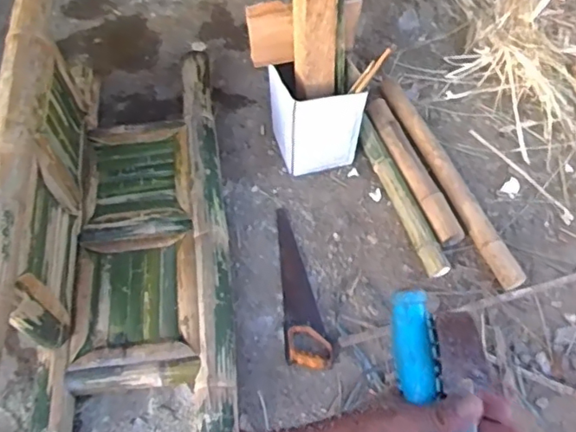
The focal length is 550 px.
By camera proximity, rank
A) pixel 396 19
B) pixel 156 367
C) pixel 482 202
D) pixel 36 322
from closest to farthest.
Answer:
pixel 36 322 < pixel 156 367 < pixel 482 202 < pixel 396 19

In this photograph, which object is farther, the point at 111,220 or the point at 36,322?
the point at 111,220

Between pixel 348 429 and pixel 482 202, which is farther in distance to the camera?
pixel 482 202

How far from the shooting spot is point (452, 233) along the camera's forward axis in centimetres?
171.6

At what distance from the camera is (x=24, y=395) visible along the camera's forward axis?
1.554 meters

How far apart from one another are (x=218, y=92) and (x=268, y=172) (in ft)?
1.362

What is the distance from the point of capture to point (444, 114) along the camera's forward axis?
2.038m

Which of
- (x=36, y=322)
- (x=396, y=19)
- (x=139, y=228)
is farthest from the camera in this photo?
(x=396, y=19)

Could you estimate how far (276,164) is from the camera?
192.9cm

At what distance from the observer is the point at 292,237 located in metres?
1.772

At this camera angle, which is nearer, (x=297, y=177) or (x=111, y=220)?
(x=111, y=220)

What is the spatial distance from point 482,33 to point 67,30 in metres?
1.780

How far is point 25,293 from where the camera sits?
127.7cm

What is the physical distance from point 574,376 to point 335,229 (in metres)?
0.787

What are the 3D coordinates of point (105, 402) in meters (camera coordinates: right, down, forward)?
(-0.502, 0.512, 1.539)

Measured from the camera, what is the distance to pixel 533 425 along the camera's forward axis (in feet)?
4.858

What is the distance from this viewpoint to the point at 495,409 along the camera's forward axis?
39.4 cm

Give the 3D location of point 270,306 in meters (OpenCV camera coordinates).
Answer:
(-0.051, 0.269, 1.652)

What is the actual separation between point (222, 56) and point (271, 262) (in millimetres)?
952

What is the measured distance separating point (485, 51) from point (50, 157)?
5.552 ft

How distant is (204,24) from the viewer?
7.612 ft

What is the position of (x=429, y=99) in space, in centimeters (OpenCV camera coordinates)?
(54.3, -44.7, 210.8)

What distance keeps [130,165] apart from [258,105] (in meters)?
0.532
